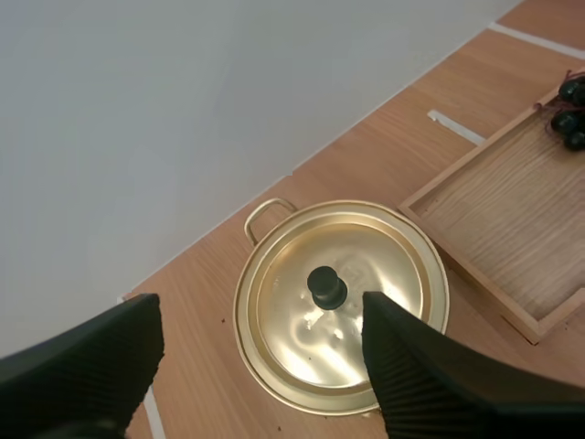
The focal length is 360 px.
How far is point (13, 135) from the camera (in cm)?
27.2
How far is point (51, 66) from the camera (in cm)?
25.8
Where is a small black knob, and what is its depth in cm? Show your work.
Position in the image: (326, 284)
Edges: (312, 270), (339, 306)
Apparent span = √((339 - 312)² + (306 - 270)²) = 45 px
Real span ≈ 3.4 cm
Distance = focal length × real span / apparent span = 360 × 3.4 / 45 = 27.2 cm
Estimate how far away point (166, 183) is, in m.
0.376
